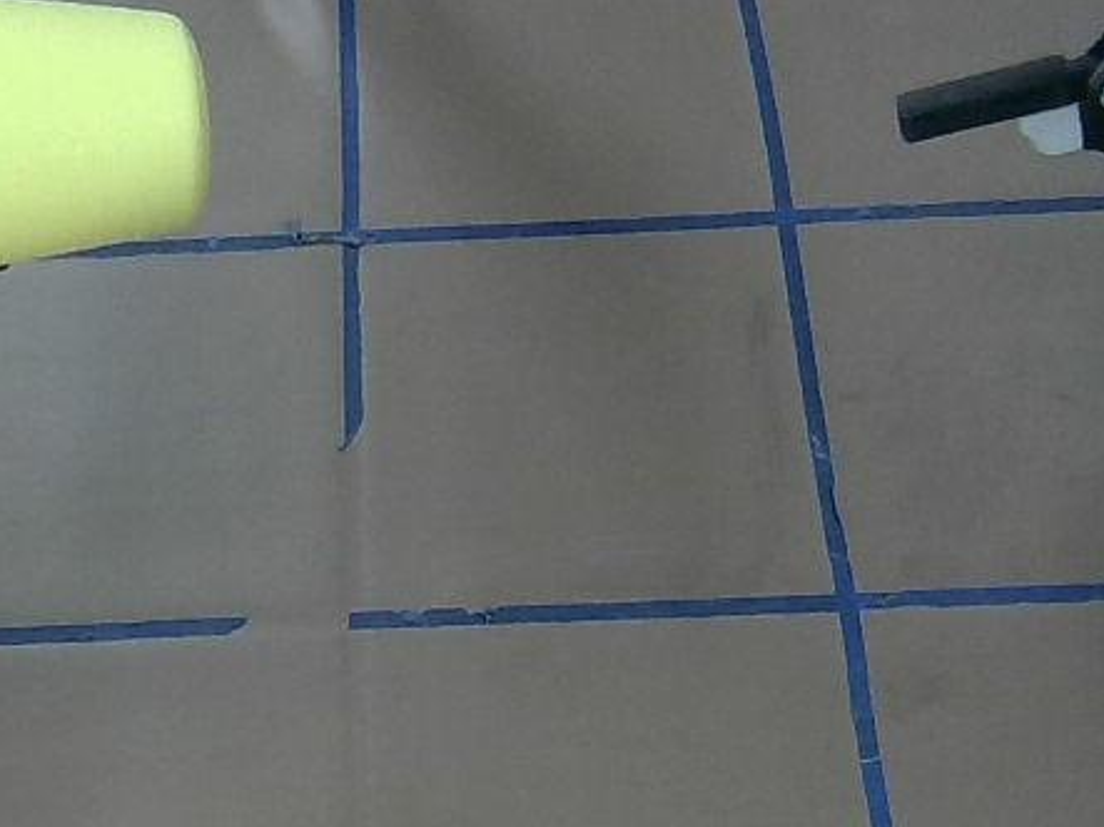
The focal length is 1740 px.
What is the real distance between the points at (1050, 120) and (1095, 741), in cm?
51.3
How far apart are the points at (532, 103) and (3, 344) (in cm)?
33.8
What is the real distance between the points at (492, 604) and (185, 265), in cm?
27.3
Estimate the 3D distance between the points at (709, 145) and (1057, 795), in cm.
41.2
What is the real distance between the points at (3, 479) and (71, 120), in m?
0.50
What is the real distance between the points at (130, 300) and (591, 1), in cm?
33.9
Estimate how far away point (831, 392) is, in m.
0.92
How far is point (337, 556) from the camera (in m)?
0.90
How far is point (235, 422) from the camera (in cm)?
93.9
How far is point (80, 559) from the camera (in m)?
0.91
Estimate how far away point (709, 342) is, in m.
0.94
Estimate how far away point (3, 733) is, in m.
0.87
